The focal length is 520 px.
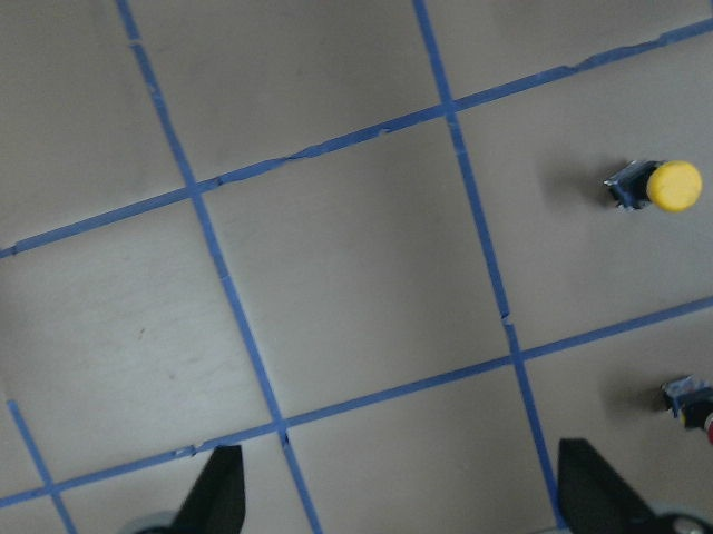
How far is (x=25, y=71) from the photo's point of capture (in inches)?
17.69

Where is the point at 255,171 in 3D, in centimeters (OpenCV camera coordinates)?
(-9.2, -8.5, 46.4)

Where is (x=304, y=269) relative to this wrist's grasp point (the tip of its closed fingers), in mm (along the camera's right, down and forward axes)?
(-62, -55, 321)

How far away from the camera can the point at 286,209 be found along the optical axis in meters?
0.471

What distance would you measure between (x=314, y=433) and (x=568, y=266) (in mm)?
291

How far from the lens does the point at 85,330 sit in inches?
19.48

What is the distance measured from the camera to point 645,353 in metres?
0.493

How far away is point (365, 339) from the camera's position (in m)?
0.494

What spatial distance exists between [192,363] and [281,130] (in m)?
0.237

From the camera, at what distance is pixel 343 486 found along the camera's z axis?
0.525 metres

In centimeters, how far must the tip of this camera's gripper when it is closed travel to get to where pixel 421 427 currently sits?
36.9

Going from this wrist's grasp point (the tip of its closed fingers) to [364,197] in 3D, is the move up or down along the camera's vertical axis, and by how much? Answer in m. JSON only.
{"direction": "up", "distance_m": 0.121}

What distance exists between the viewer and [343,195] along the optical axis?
46.8 cm

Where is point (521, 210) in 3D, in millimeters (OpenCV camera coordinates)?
(147, -51, 468)

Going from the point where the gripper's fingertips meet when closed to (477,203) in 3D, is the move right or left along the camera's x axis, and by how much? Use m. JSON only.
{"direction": "right", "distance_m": 0.095}

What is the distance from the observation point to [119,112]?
1.494 ft

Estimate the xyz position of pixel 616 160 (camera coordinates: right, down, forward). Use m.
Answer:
(0.229, -0.094, 0.459)

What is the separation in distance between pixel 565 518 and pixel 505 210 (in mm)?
357

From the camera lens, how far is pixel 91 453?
0.520m

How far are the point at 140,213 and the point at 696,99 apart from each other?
0.502m

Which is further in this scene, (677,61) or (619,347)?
(619,347)

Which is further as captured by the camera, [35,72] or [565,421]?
[565,421]

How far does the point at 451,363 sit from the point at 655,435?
0.217 metres

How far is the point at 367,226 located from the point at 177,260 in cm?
17.9

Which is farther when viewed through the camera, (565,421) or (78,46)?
(565,421)
